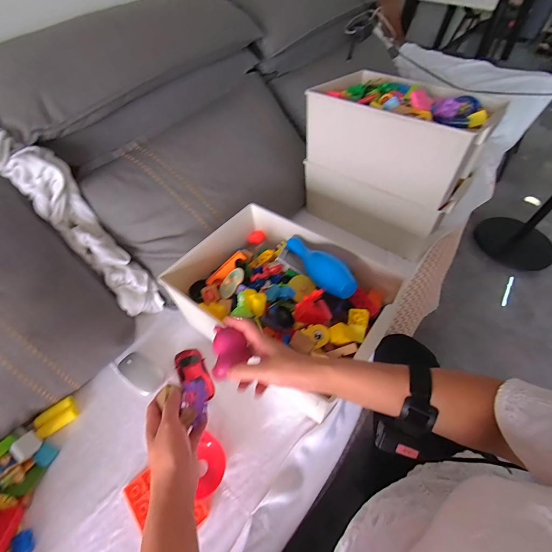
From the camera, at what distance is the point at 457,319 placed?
1184 mm

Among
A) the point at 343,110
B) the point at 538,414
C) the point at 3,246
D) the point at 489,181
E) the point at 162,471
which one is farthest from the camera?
the point at 489,181

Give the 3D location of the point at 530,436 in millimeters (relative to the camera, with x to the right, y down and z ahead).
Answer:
(216, 136, 255)

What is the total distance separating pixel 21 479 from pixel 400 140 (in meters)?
0.958

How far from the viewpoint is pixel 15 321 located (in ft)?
1.690

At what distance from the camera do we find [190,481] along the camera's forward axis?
0.342 metres

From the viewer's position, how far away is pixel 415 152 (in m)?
0.641

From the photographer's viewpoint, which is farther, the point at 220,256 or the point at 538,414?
the point at 220,256

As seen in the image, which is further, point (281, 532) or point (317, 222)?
point (317, 222)

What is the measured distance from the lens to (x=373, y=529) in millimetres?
382

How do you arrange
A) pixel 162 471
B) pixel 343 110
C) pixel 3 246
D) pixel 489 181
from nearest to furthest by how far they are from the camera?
pixel 162 471
pixel 3 246
pixel 343 110
pixel 489 181

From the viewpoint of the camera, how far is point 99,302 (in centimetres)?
63.5

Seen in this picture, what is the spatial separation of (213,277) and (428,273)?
0.586 m

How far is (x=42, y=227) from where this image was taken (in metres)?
0.608

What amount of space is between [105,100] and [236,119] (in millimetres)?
350

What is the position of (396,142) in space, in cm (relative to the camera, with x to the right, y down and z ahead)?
(26.3, -29.3, 65.5)

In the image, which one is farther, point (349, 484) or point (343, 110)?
point (349, 484)

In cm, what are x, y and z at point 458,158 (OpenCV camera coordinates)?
(36.4, -23.5, 59.8)

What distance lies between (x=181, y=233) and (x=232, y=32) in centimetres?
61.7

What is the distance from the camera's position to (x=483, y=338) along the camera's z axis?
1.148 meters

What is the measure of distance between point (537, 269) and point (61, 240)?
5.863 ft

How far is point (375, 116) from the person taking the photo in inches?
25.55

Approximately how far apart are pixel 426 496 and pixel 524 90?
144.5 cm
